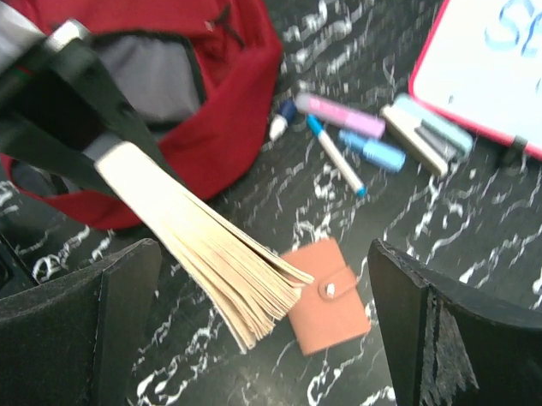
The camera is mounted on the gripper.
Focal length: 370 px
### Sideways move to line up with the pink highlighter, please. Measure in mm. Just the number. Positive means right.
+84

### What's the spacing between the jaw tips and the dark blue cap? Measure in mm. Just the number.
344

### distance from fingertips to the tan wallet? Measure in mm. Just the number.
255

### I need the approach-axis distance from the fingertips to the pink highlighter. Measure in mm. Just the number.
291

